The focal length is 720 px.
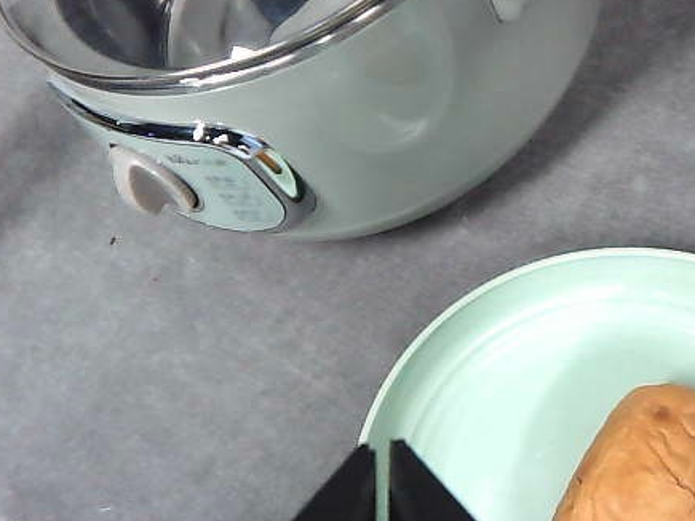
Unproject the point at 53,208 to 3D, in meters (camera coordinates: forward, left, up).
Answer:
(0.450, 0.177, 0.031)

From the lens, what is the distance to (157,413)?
0.36 meters

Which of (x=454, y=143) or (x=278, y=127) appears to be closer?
(x=278, y=127)

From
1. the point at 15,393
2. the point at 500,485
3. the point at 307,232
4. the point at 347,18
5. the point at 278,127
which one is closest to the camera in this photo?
the point at 347,18

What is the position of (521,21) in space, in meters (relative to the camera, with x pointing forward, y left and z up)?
(0.260, -0.062, 0.085)

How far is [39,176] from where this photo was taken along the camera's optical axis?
1.531 feet

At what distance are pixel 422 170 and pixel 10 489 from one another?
0.881ft

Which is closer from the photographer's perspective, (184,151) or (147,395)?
(184,151)

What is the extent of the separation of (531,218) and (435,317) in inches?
2.50

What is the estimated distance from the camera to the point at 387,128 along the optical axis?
0.27 m

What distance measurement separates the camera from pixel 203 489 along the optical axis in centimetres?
33.5

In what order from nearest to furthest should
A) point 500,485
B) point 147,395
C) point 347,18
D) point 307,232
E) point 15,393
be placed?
point 347,18, point 500,485, point 307,232, point 147,395, point 15,393

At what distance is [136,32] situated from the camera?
376 mm

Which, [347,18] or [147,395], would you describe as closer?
[347,18]

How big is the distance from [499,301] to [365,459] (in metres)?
0.19

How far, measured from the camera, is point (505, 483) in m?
0.28

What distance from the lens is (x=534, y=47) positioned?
0.28 metres

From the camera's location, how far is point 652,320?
11.09 inches

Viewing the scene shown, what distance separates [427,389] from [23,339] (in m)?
0.24

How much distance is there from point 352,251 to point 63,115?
0.24 m

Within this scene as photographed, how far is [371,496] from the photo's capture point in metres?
0.10

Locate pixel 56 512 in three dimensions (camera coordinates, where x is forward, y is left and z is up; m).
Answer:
(0.360, 0.143, -0.124)

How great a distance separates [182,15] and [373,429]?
25.0 cm
